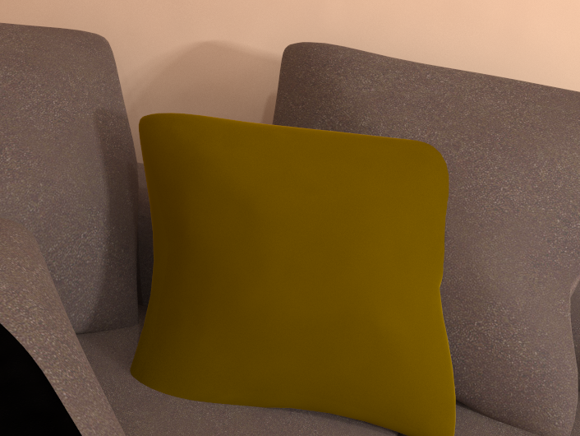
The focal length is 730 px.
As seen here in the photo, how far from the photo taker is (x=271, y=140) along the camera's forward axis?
1.25 m

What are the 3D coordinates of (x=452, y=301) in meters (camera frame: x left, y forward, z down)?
(-0.28, 1.28, 0.14)

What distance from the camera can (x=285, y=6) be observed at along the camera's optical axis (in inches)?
67.7

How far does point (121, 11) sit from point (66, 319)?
3.21ft

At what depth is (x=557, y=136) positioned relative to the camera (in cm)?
134

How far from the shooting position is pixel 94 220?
1303mm

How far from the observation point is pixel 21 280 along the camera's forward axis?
0.97 m

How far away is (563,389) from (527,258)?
23 cm

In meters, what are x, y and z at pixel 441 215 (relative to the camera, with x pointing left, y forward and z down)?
(-0.27, 1.28, 0.00)

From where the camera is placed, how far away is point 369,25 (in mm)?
1712

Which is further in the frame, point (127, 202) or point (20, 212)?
point (127, 202)

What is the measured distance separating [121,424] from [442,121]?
0.77 m

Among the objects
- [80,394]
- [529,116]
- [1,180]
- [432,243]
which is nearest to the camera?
[80,394]

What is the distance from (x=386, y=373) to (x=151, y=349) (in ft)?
1.29

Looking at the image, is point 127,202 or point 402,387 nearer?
point 402,387

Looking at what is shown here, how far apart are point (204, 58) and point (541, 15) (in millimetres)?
806

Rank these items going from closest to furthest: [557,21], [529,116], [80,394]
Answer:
[80,394], [529,116], [557,21]

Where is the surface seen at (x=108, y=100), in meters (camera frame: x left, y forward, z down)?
(0.37, 1.46, -0.24)

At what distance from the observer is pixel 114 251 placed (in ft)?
4.49

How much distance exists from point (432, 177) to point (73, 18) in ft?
3.40

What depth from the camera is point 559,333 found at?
1289 mm

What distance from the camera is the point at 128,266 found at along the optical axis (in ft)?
4.64
